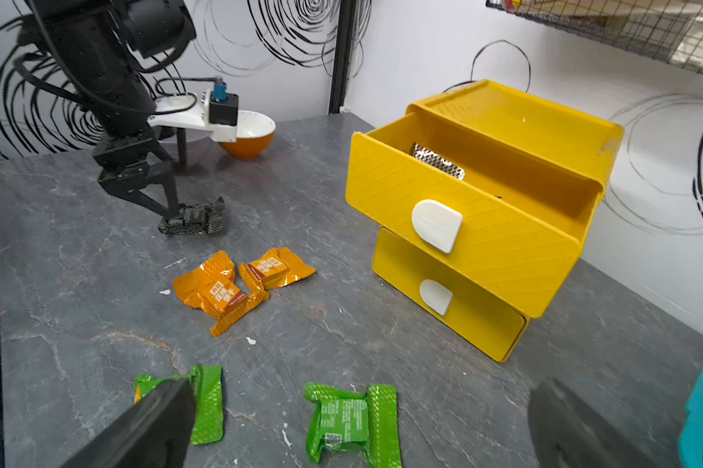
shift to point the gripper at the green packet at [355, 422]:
left: 6 millimetres, then down: 214 millimetres
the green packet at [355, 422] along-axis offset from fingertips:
129 millimetres
